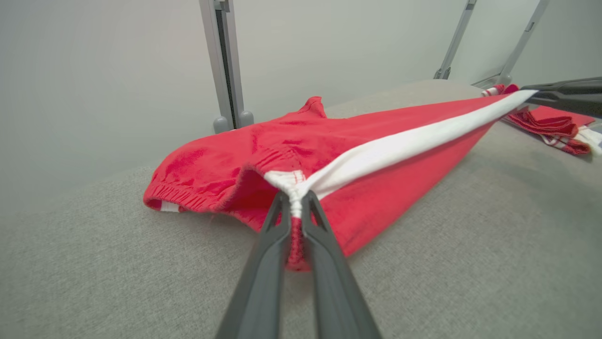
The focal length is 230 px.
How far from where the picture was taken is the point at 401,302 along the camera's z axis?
15.4 cm

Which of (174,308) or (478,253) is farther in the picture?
(478,253)

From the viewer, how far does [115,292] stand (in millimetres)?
154

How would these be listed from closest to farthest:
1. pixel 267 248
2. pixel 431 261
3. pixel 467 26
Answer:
1. pixel 267 248
2. pixel 431 261
3. pixel 467 26

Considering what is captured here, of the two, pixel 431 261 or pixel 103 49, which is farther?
pixel 103 49

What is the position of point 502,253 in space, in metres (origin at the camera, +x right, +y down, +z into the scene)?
(0.166, 0.060, 0.184)

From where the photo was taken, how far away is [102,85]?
0.430 m

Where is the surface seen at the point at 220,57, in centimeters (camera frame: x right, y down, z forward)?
(-18.8, -28.5, 53.0)

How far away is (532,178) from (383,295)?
0.248 m

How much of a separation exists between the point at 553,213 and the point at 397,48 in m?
0.802

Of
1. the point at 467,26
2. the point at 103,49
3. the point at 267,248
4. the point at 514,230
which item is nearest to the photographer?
the point at 267,248

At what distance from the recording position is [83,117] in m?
0.441

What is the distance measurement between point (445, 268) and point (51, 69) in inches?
24.92

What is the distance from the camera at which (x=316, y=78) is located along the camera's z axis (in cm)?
71.6

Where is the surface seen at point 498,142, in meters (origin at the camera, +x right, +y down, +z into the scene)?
(0.273, -0.052, 0.311)

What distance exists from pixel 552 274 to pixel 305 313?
20.2 cm

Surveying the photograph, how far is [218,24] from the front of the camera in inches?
19.47

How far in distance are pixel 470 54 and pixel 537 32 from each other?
252 millimetres

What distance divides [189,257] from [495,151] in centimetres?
37.1

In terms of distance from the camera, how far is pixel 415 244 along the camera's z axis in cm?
18.6

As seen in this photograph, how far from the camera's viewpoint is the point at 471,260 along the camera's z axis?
0.586 feet

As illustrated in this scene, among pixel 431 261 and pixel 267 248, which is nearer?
pixel 267 248

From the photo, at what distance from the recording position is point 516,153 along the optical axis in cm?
29.4
